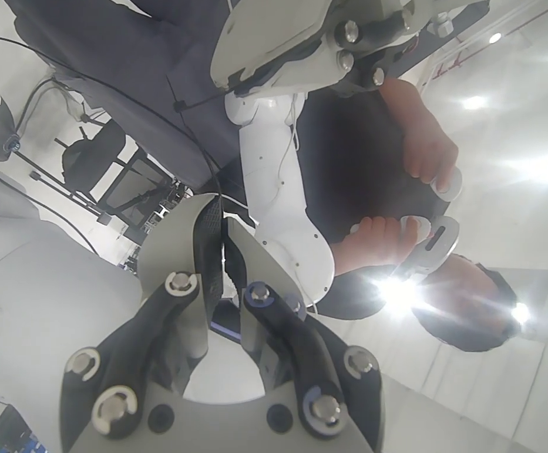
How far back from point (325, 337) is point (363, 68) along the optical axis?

about 2.1 in

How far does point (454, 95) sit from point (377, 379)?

about 300.2 in

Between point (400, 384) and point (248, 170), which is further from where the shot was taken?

point (400, 384)

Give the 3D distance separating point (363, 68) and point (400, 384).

about 260.8 in

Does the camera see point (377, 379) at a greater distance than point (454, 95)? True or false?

false

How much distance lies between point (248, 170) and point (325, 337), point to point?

about 14.6 in

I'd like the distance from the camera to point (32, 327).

about 10.5 in

